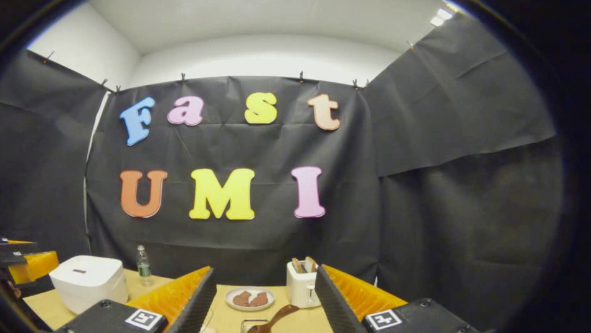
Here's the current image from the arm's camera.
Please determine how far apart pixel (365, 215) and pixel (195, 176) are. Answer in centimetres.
100.0
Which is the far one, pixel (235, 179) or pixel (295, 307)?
pixel (235, 179)
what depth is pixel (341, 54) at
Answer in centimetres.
181.0
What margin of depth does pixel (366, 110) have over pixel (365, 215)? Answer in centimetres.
22.5
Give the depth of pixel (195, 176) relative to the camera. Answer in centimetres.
100.8
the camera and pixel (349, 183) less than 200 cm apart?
Yes
